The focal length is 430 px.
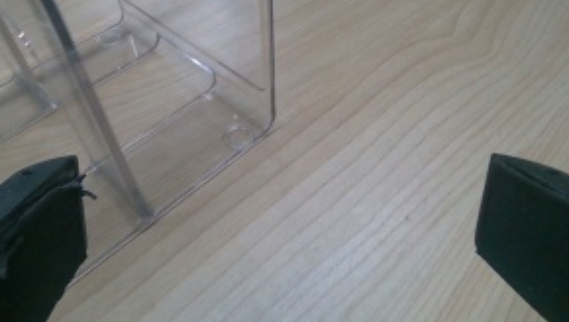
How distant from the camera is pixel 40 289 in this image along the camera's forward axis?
0.069 m

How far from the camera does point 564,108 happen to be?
23.3 centimetres

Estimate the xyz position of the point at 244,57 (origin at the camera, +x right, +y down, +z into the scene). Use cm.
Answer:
(-2.0, -4.9, 20.2)

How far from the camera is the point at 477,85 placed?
9.55 inches

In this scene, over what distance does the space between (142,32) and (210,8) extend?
3.69 inches

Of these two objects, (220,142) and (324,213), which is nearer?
(324,213)

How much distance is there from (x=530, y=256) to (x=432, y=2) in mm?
247

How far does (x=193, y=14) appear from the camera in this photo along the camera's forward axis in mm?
213

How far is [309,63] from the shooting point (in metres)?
0.254

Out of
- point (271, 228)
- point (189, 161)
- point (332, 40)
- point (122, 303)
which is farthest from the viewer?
point (332, 40)

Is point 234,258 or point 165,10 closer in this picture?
point 234,258

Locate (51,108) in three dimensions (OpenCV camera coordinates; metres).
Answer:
(-0.132, -0.029, 0.226)

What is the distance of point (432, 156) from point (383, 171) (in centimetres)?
2.6

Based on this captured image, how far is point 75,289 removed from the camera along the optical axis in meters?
0.167

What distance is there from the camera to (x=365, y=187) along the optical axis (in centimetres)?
20.2

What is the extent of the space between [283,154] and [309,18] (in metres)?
0.115

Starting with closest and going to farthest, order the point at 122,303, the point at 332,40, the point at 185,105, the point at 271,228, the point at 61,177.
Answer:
the point at 61,177 < the point at 122,303 < the point at 271,228 < the point at 185,105 < the point at 332,40

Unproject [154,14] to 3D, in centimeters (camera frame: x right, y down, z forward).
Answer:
(-7.8, -8.7, 24.4)

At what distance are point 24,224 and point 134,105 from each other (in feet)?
0.580

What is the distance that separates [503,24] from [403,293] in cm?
19.3

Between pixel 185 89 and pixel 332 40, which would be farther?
pixel 332 40

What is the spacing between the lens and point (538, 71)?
0.821 ft

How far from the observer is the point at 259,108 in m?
0.216
